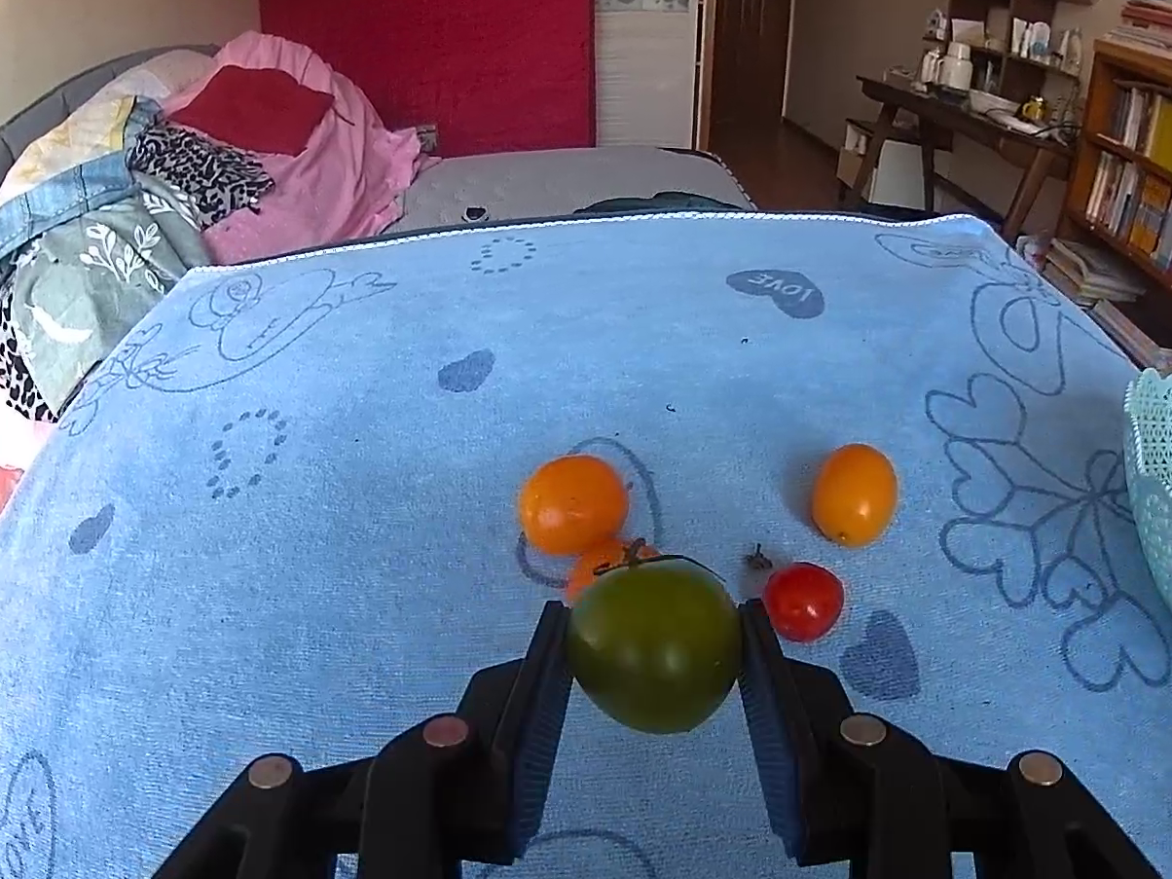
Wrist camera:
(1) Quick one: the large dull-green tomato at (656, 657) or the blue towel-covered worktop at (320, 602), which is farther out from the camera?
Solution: The blue towel-covered worktop, it's more distant.
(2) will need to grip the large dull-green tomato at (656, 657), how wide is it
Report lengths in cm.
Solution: I'd put it at 3.4 cm.
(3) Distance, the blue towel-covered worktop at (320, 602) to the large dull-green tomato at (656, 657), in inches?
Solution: Straight line: 6.5 in.
